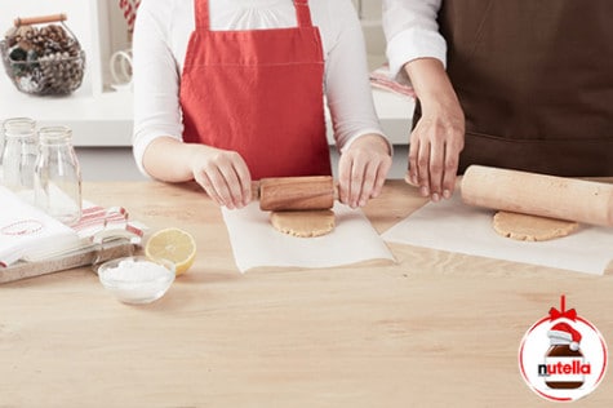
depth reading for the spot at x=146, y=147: 2.22 m
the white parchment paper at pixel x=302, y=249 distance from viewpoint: 1.97 m
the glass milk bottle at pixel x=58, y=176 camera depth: 2.01 m
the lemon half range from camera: 1.90 m
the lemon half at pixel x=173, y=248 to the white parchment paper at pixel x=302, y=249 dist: 0.17 m
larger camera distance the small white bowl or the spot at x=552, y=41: The spot at x=552, y=41
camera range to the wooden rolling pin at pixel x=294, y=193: 2.07 m
